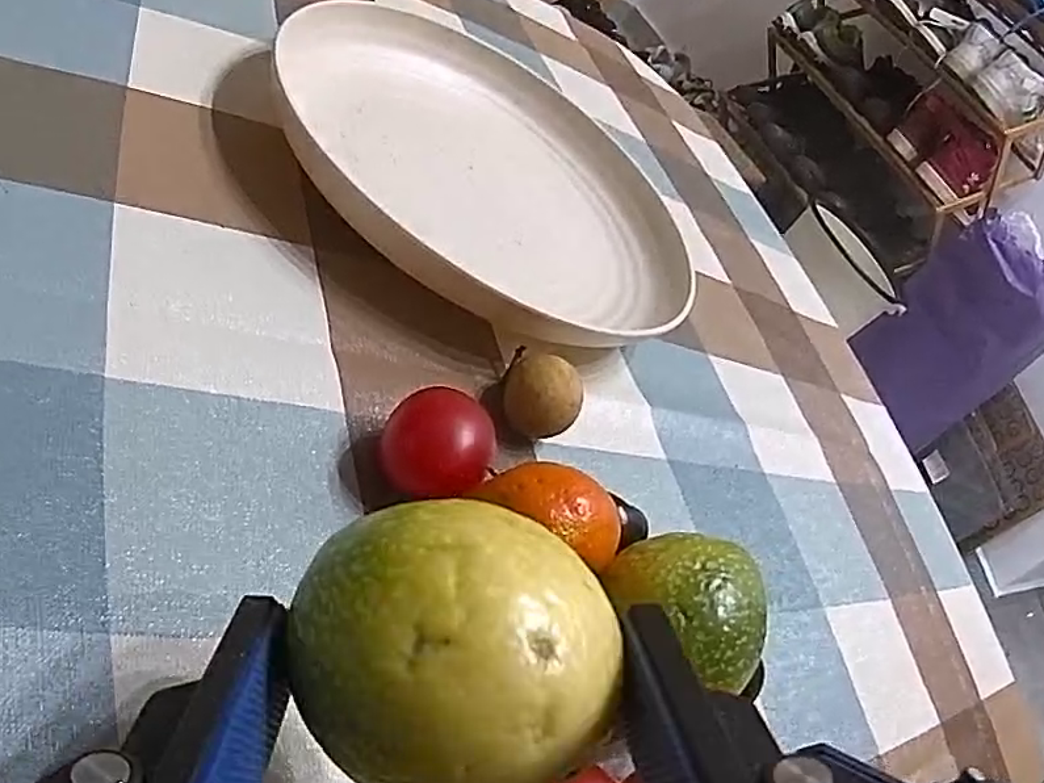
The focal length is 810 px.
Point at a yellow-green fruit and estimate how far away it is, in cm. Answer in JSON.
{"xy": [452, 657], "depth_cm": 9.8}
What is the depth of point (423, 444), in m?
0.200
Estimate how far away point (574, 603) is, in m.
0.107
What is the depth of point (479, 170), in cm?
34.0
